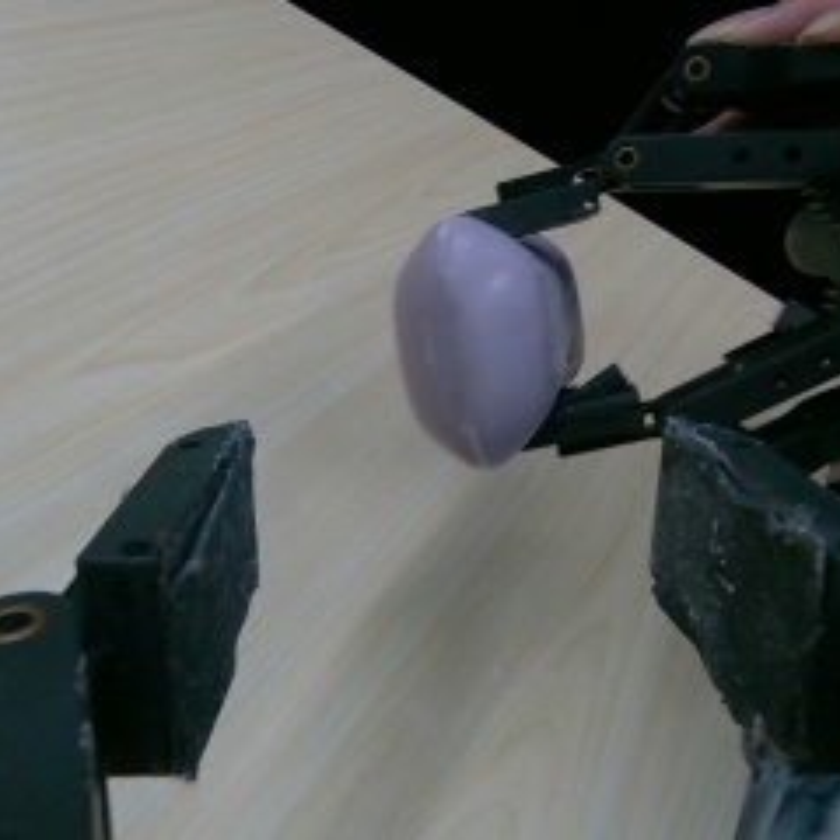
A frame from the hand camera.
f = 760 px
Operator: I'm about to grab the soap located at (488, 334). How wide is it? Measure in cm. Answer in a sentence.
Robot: To fit around the soap located at (488, 334), the fingers should spread 4.3 centimeters.
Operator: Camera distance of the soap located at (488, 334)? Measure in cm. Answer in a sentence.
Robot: The camera is separated from the soap located at (488, 334) by 15.7 centimeters.
